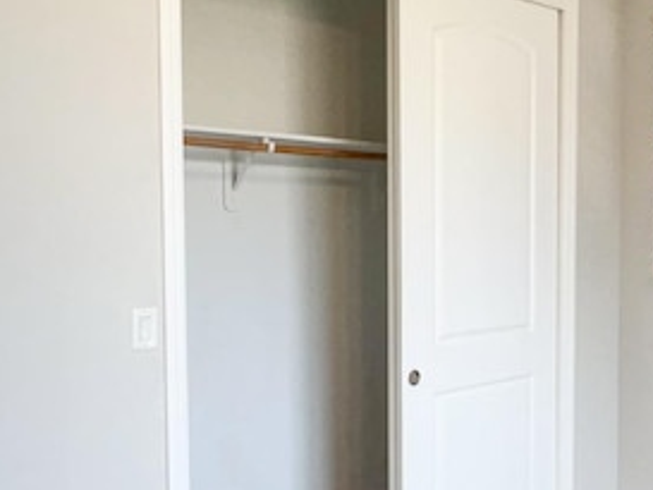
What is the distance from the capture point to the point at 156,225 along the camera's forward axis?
211 cm

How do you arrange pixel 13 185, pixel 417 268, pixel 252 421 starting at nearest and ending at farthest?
pixel 13 185 < pixel 417 268 < pixel 252 421

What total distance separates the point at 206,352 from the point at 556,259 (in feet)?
4.79

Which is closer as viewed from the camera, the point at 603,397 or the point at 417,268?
the point at 417,268

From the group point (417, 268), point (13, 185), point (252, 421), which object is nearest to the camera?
point (13, 185)

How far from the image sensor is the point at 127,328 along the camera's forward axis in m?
2.07

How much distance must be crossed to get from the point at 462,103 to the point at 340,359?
51.9 inches

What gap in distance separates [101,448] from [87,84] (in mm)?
919

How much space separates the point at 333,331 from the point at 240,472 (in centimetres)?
73

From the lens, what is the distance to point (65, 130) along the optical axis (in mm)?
1977

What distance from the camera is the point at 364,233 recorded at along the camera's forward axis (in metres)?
3.55

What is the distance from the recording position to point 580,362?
3211 millimetres

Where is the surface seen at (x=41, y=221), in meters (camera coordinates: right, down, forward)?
(-0.68, -0.05, 1.95)

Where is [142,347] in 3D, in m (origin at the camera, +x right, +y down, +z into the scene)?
(-0.48, 0.27, 2.09)

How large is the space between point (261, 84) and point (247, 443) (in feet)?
4.83

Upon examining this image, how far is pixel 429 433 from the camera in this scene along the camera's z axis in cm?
272

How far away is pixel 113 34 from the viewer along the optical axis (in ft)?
6.71

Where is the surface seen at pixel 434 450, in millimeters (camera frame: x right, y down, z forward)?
(394, 744, 2741)

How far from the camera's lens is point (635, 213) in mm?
3267

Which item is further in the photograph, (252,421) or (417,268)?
(252,421)

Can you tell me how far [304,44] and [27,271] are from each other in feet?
5.87

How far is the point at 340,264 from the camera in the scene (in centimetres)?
348

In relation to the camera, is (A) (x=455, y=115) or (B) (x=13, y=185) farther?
(A) (x=455, y=115)
